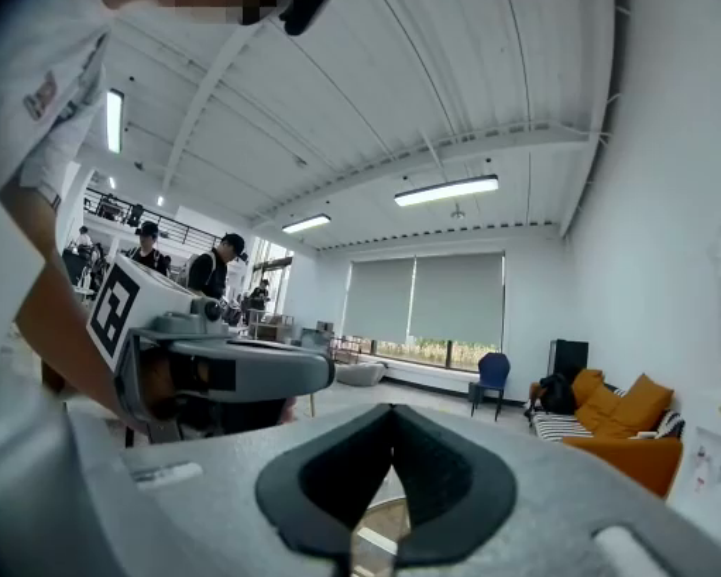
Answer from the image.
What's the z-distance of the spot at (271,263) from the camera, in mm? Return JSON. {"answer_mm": 6162}
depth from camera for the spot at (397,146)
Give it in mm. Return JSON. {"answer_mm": 2114}
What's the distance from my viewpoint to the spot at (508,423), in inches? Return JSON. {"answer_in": 76.8}
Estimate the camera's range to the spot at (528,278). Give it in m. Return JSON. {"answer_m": 2.846}
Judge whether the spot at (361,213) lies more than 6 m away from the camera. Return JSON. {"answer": false}
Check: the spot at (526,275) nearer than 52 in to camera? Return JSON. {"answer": false}
